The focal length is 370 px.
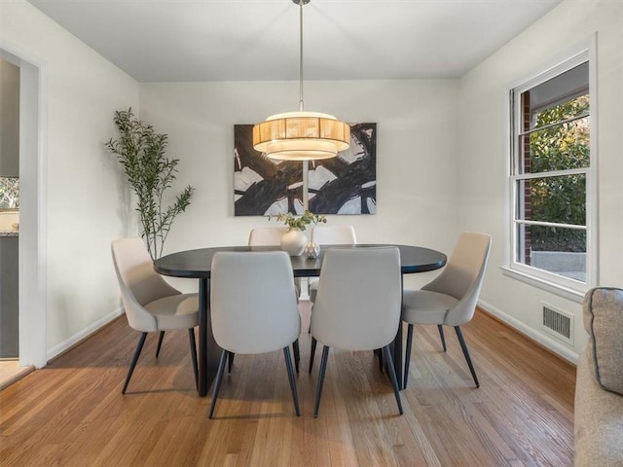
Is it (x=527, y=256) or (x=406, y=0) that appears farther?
(x=527, y=256)

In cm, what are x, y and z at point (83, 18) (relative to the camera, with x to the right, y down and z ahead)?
(-173, -163, 280)

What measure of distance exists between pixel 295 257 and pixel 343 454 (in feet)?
4.11

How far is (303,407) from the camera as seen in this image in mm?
2053

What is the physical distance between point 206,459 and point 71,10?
308 cm

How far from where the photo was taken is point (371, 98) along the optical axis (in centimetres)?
429

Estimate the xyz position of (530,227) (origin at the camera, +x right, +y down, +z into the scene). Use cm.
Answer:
(190, -6, 321)

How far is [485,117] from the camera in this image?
12.3 feet

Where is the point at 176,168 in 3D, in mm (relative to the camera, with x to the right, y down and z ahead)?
(-1568, -753, 4289)

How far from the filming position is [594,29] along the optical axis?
2346 millimetres

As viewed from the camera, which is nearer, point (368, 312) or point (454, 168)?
point (368, 312)

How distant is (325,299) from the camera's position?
1927 millimetres

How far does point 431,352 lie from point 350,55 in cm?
277

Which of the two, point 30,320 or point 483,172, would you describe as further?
point 483,172

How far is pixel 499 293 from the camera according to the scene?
358cm

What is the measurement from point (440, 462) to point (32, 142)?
10.5 feet

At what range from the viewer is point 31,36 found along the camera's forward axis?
2.57 m

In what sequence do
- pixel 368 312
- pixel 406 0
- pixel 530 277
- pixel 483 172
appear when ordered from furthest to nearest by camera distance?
pixel 483 172
pixel 530 277
pixel 406 0
pixel 368 312

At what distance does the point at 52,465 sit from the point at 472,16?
3.74m

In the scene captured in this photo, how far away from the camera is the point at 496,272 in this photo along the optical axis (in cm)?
363

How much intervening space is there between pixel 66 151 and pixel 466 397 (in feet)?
11.1

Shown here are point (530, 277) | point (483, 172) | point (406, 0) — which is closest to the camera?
point (406, 0)

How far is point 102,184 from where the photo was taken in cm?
352
